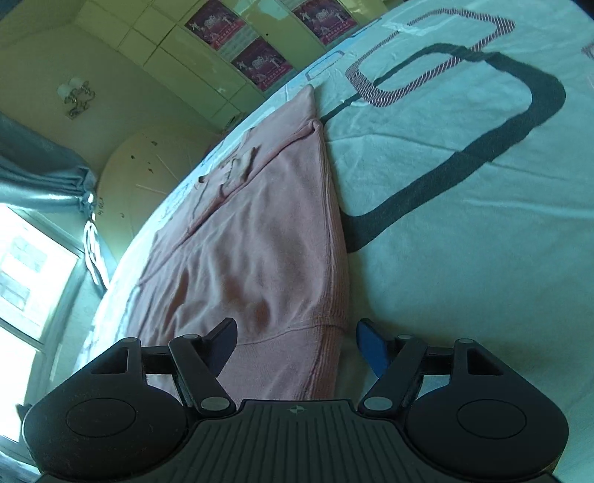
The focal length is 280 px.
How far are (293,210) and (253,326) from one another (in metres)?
0.123

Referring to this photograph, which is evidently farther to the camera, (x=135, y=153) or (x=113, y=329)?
(x=135, y=153)

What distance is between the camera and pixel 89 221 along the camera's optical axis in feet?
3.727

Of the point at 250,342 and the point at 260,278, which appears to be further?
the point at 260,278

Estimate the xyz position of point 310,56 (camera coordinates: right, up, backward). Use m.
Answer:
(0.119, 1.850, -2.076)

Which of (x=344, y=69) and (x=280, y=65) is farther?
(x=280, y=65)

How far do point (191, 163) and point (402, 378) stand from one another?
2.249 metres

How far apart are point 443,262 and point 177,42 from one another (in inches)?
114.02

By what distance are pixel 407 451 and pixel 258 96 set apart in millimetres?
2870

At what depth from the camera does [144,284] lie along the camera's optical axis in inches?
22.66

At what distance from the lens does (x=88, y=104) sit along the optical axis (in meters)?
1.353

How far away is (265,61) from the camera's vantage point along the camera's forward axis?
211.0 cm

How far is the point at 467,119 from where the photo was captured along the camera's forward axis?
181 mm

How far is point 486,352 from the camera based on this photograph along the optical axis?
0.237 ft

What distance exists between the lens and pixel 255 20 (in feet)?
5.850

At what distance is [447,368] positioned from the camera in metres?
0.079

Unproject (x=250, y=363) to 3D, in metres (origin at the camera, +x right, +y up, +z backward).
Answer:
(-0.037, -0.083, -0.205)

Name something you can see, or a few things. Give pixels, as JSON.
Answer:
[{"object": "window", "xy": [30, 289]}, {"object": "wall lamp", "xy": [75, 95]}, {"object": "blue curtain", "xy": [40, 182]}]
